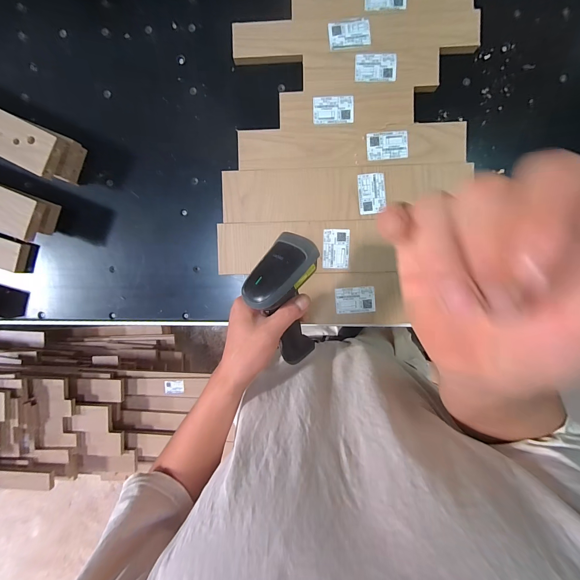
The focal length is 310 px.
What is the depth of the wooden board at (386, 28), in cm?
45.7
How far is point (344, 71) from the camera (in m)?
0.451
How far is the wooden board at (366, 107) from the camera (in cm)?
46.3
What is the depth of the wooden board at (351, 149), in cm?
46.1
